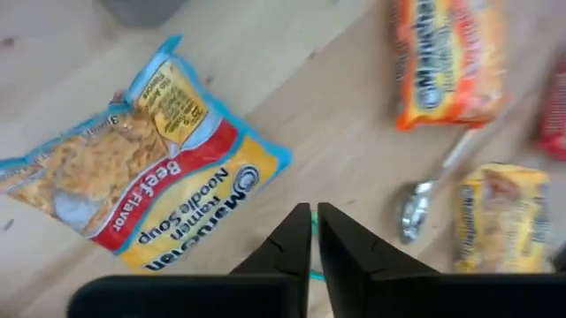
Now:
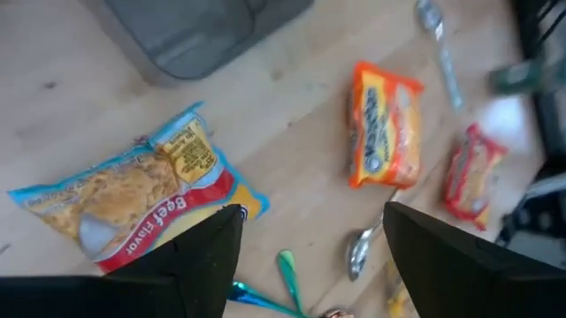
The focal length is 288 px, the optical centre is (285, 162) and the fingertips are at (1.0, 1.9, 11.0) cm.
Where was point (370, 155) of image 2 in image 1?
[425, 85]
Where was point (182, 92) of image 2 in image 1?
[163, 31]
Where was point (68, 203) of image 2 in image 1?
[34, 178]
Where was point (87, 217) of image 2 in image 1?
[59, 193]
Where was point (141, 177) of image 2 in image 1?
[117, 141]
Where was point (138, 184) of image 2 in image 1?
[114, 150]
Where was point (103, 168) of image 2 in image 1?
[72, 134]
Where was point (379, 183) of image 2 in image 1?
[440, 122]
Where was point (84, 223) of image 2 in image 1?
[57, 199]
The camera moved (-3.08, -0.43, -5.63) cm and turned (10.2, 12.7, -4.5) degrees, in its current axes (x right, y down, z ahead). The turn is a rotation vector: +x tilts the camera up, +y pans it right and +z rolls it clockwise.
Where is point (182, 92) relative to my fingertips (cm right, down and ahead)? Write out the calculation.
In image 1: (163, 31)
Lens distortion: small
With the camera's turn undone = (163, 31) rotated by (-10.2, -12.7, 4.5) degrees = (101, 65)
Parallax in x = 101 - 182 = -81 px
Pixels from centre = 101 - 285 = -184 px
Depth = (focal length * move right - pixels from centre * move ahead) / parallax = (288 * (-3.08) - (-184) * (-5.63)) / (-81) = (-887.04 - 1035.92) / (-81) = -1922.96 / (-81) = 23.7 cm
Right of the camera = (x - centre x) * depth / focal length = (182 - 285) * 23.7 / 288 = -8.5 cm
Down from the camera = (y - centre y) * depth / focal length = (92 - 162) * 23.7 / 288 = -5.8 cm
From the fingertips = (right, down, depth) - fingertips = (-8.5, -5.8, 23.7) - (1.0, 1.9, 11.0) = (-9.5, -7.7, 12.7) cm
Between the fingers? no
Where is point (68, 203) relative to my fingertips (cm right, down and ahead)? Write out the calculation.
In image 1: (34, 178)
Lens distortion: small
With the camera's turn undone = (34, 178) rotated by (-10.2, -12.7, 4.5) degrees = (-120, 213)
Parallax in x = -120 - 68 = -188 px
Pixels from centre = -120 - 285 = -405 px
Depth = (focal length * move right - pixels from centre * move ahead) / parallax = (288 * (-3.08) - (-405) * (-5.63)) / (-188) = (-887.04 - 2280.15) / (-188) = -3167.19 / (-188) = 16.8 cm
Right of the camera ~ -12.8 cm
Down from the camera ~ 2.5 cm
From the fingertips = (right, down, depth) - fingertips = (-12.8, 2.5, 16.8) - (1.0, 1.9, 11.0) = (-13.8, 0.6, 5.8) cm
Between the fingers? no
